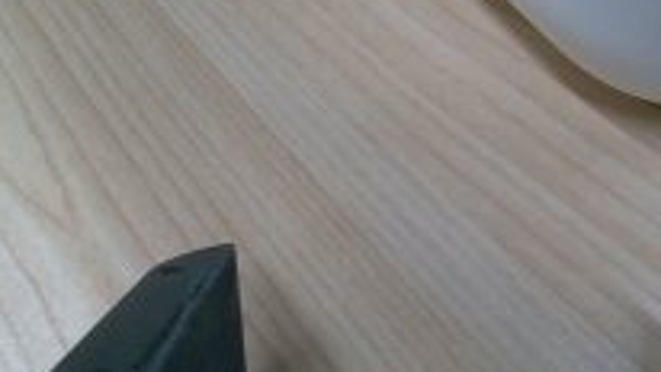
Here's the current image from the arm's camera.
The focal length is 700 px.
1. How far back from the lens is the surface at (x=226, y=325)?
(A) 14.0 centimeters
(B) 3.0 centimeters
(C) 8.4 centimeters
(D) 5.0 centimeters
C
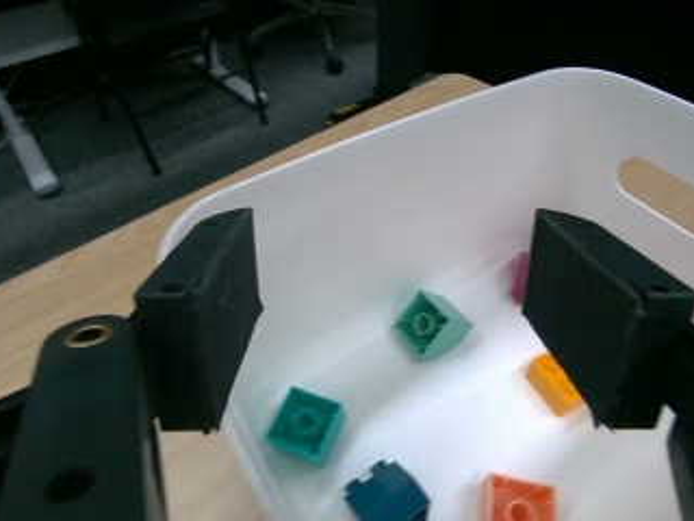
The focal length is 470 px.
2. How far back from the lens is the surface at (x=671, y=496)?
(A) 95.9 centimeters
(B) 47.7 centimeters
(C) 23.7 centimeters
C
